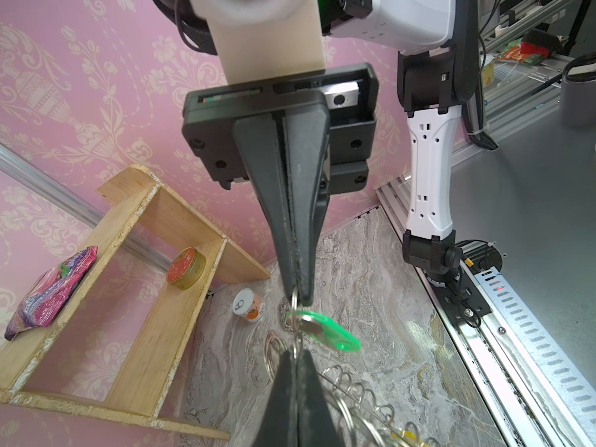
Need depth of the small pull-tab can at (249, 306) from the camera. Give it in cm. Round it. roughly 71 centimeters
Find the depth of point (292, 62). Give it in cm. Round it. roughly 12 centimeters
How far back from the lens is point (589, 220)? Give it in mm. roughly 447 millimeters
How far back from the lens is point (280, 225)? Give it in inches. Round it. roughly 4 inches
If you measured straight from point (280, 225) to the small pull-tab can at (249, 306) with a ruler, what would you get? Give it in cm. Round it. roughly 65 centimeters
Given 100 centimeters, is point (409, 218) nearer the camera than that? yes
